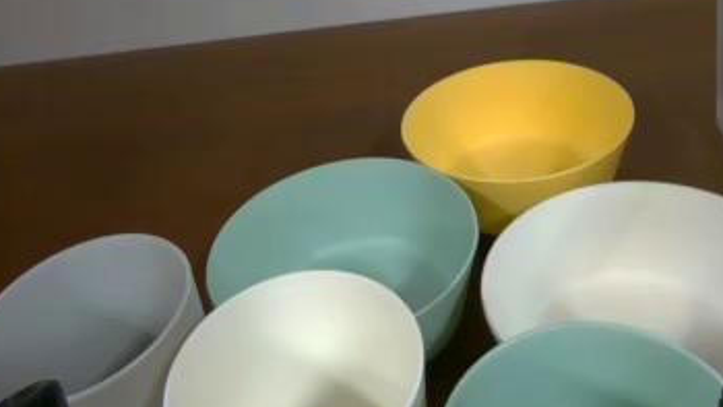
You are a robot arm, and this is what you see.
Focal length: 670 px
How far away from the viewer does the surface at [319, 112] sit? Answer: It's about 49.0 cm away.
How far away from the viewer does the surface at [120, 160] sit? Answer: It's about 49.0 cm away.
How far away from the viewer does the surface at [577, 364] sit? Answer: It's about 19.3 cm away.
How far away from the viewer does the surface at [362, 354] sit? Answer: It's about 23.1 cm away.
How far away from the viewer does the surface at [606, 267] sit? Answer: It's about 29.4 cm away.
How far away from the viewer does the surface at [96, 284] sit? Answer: It's about 26.6 cm away.
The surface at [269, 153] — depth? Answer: I'd say 45.5 cm.
